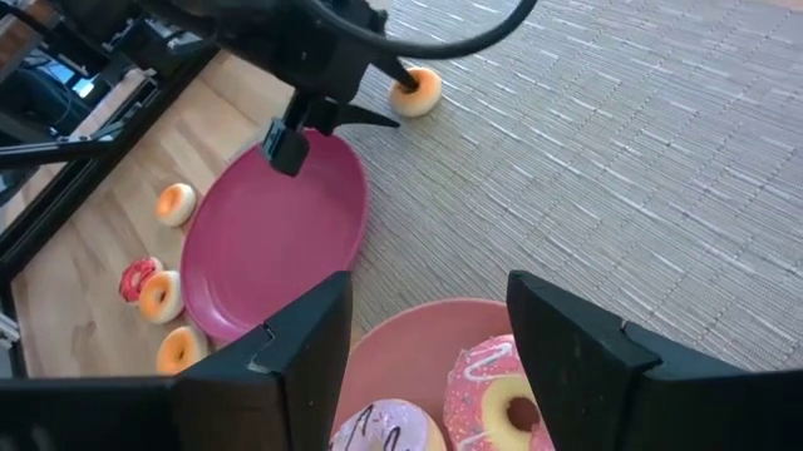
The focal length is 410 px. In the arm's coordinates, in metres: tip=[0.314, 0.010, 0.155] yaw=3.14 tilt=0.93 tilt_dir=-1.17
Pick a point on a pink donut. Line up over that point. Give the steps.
Pink donut: at (508, 401)
Spot straight below the gripper: (548, 370)
Error right in the picture ~ -0.019 m
Error up in the picture ~ -0.018 m
Picture right, in the arm's axes = (cos(yaw), sin(yaw)) = (cos(3.14), sin(3.14)) = (-1.000, 0.002)
Picture up, in the arm's axes = (-sin(yaw), cos(yaw)) = (-0.002, -1.000)
Move = error right * picture right + error up * picture up = -0.019 * (-1.000, 0.002) + (-0.018) * (-0.002, -1.000) = (0.019, 0.018) m
Goal = tip + move = (0.314, 0.010) + (0.019, 0.018) = (0.333, 0.028) m
Distance to move = sqrt(0.019**2 + 0.018**2) = 0.026 m
Lined up to begin with (within 0.02 m)? 0.026 >= 0.02, so no
